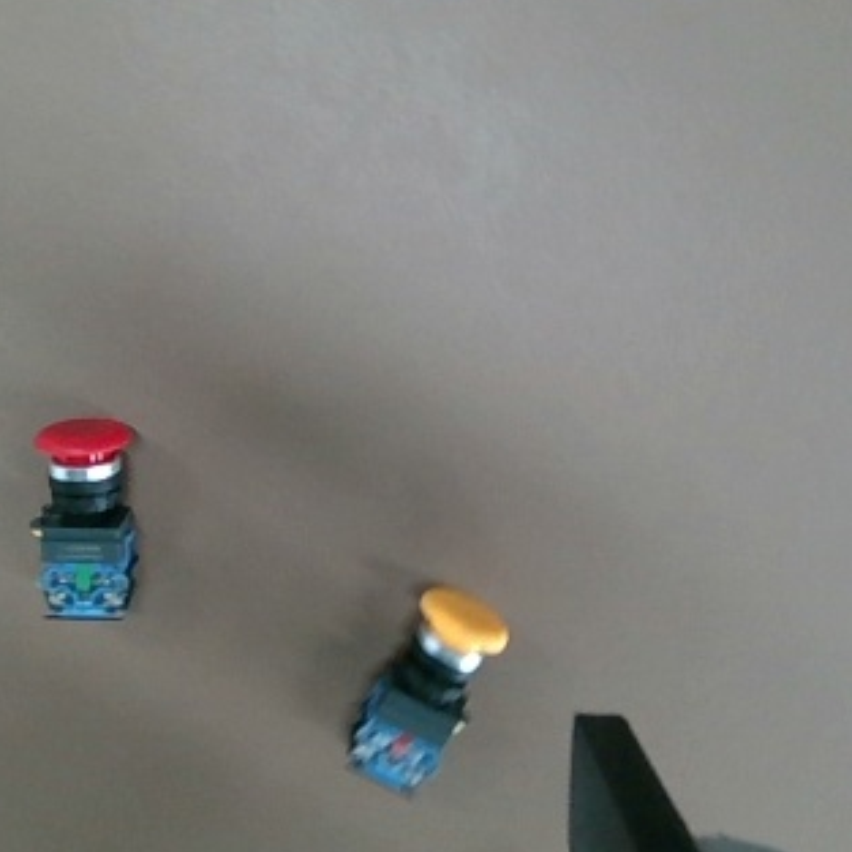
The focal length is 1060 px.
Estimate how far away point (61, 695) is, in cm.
46.2
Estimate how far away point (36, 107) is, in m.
0.43
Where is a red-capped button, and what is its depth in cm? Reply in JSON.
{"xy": [77, 445], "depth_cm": 41.4}
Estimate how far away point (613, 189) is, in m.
0.43
